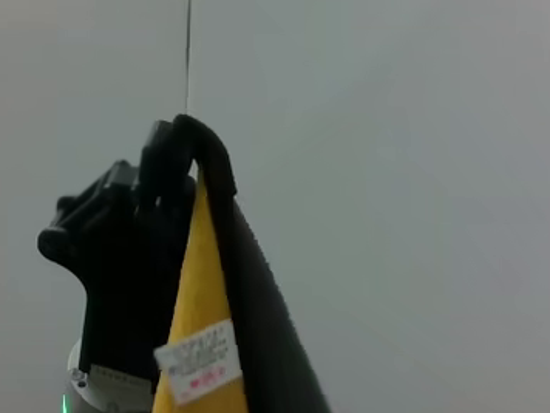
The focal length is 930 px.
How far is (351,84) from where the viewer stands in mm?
863

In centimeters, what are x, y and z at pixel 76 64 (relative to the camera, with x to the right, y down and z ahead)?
(-16.7, -11.9, 79.9)

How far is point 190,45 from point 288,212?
16.8 centimetres

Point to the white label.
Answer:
(196, 361)

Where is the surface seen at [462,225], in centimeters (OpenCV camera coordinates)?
(17.2, 1.7, 86.3)

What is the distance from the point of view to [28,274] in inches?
29.68

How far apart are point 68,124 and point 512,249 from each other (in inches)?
16.33

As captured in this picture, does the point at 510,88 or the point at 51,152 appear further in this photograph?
the point at 510,88

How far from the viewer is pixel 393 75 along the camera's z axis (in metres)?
0.875

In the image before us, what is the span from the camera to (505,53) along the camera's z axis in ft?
2.990

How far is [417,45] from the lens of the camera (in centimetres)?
88.8

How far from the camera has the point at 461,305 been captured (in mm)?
846

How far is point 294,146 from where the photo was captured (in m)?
0.836

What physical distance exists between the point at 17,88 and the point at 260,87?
0.207 m

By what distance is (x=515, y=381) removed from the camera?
2.765ft

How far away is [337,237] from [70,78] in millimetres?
266
